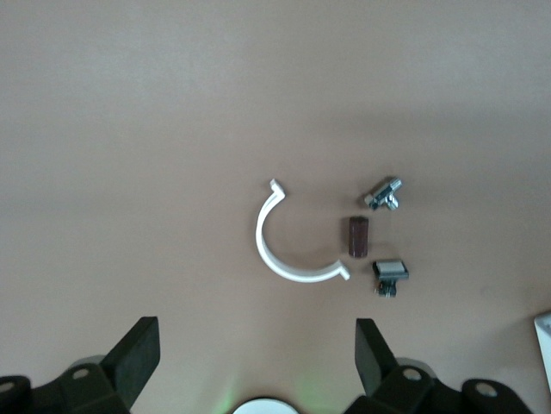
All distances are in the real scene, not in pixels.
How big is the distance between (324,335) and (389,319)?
0.396 feet

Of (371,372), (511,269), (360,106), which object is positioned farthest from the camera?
(511,269)

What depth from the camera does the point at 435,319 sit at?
1.943 feet

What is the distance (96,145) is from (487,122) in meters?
0.569

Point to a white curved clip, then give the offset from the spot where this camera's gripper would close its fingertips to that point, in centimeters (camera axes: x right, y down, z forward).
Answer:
(276, 264), offset (0.8, 2.4, 37.2)

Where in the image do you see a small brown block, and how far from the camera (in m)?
(357, 235), 0.510 m

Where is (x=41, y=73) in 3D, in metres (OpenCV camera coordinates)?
(-0.326, -0.188, 0.456)

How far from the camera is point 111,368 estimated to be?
11.4 centimetres

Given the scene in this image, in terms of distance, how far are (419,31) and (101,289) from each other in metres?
0.633

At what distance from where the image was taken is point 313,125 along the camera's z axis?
478 mm

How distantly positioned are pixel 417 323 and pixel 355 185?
0.288m

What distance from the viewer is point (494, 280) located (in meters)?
0.564

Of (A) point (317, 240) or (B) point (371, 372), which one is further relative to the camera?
(A) point (317, 240)

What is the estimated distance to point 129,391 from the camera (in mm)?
126

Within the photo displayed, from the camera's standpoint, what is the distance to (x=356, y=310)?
58.7 cm

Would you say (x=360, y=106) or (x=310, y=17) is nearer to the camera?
(x=310, y=17)

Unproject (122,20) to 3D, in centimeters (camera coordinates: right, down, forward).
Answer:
(-20.4, -24.9, 43.3)

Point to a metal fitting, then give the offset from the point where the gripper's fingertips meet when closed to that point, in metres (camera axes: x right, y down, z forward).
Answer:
(384, 193), offset (0.167, -0.087, 0.327)

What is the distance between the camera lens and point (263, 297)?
1.900ft

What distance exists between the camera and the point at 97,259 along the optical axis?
555mm
